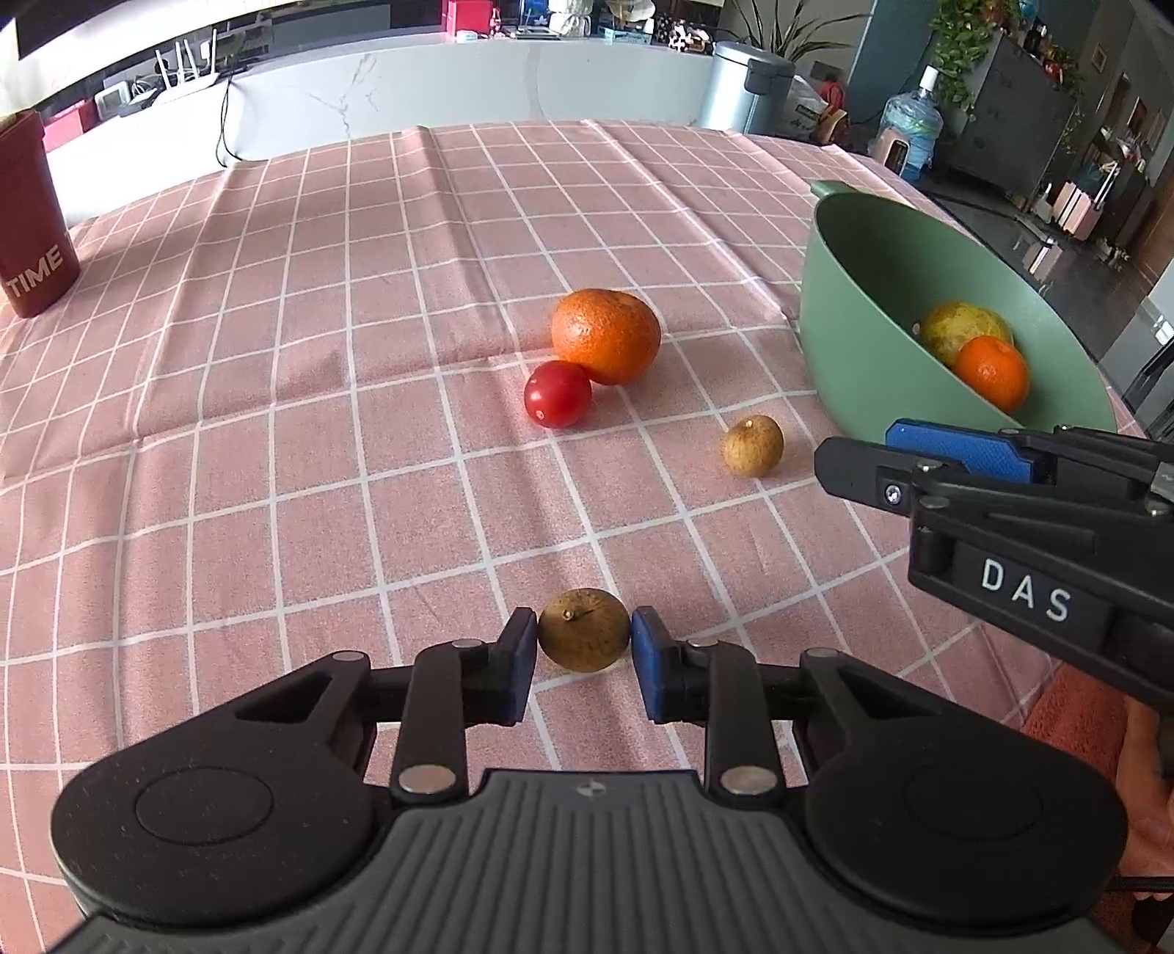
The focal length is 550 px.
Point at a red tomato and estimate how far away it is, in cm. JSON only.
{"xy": [558, 393], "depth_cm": 21.1}
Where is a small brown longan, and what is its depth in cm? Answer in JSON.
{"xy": [584, 643], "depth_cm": 14.6}
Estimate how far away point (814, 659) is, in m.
0.093
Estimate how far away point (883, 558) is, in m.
0.212
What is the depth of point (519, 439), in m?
0.220
